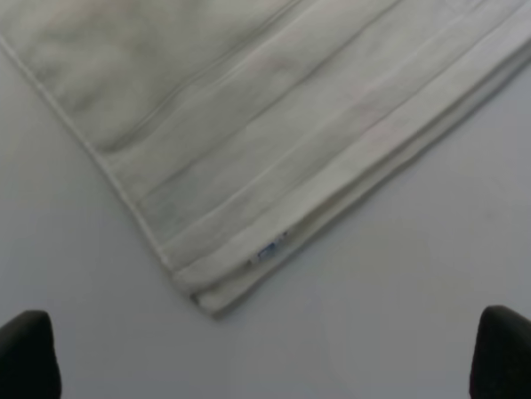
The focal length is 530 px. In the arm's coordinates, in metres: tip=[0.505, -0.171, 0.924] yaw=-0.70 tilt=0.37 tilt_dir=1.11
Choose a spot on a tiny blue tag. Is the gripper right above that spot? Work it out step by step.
Tiny blue tag: pixel (266, 253)
Where the gripper would land: (282, 226)
Gap right in the picture ≈ -0.010 m
Gap up in the picture ≈ -0.016 m
Picture right, in the arm's axes = (cos(yaw), sin(yaw)) = (cos(-0.70), sin(-0.70)) = (0.765, -0.644)
Picture up, in the arm's axes = (-sin(yaw), cos(yaw)) = (0.644, 0.765)
Move = gap right · picture right + gap up · picture up = -0.010 · (0.765, -0.644) + (-0.016) · (0.644, 0.765) = (-0.018, -0.006) m
Target = tip + move = (0.505, -0.171) + (-0.018, -0.006) = (0.487, -0.177) m
Length of the move = √((-0.018)² + (-0.006)²) = 0.019 m
Lined up (within 0.02 m)? 0.019 < 0.02, so yes
